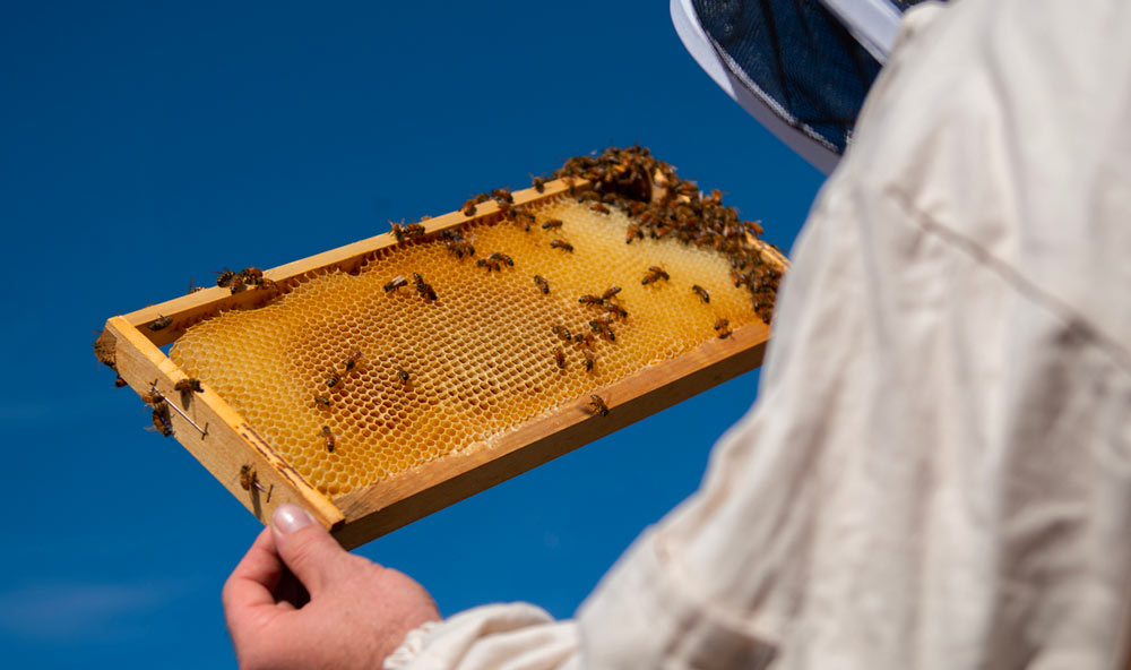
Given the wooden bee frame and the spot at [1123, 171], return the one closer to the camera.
the spot at [1123, 171]

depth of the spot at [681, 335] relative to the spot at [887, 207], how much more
52.7 cm

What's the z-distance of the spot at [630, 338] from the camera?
94.4 cm

